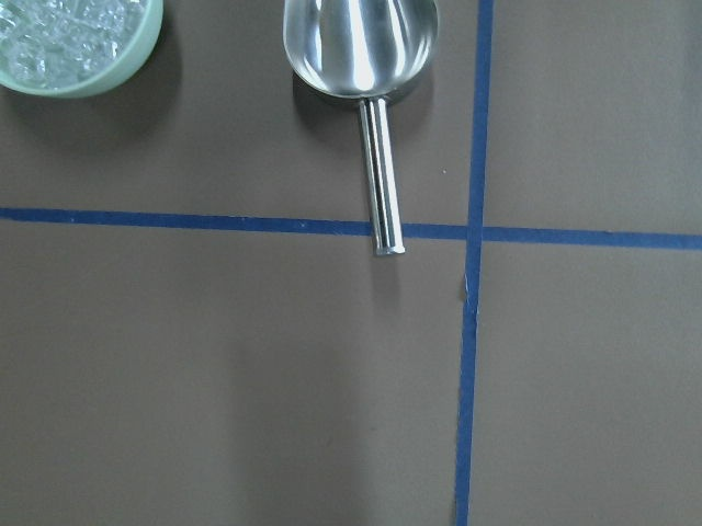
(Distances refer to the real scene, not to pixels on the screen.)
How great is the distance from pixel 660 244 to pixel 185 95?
341mm

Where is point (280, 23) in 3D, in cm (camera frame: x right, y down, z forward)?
(-5.1, -16.7, 35.5)

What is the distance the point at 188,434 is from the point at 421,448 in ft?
0.54

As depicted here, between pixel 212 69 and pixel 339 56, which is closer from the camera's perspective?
pixel 339 56

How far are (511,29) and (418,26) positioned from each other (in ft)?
0.23

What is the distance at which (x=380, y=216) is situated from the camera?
0.973ft

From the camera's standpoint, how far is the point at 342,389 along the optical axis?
1.155 feet

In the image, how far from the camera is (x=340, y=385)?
35.2 centimetres

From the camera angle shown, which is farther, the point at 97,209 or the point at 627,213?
the point at 97,209

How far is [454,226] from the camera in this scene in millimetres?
347

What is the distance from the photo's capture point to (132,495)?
36.3 centimetres

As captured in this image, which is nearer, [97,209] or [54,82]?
[54,82]

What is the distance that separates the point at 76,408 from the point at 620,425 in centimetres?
38.0

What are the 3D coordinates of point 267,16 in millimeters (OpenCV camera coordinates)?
(-60, -172, 356)

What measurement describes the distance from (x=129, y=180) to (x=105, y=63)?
80mm

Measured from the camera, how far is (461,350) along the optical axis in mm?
346

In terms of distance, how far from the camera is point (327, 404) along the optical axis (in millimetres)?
353

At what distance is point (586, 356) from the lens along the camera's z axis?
340mm

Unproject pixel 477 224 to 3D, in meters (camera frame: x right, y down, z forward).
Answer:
(0.085, -0.025, 0.345)

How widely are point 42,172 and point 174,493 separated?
251 mm

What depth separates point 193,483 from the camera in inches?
14.16
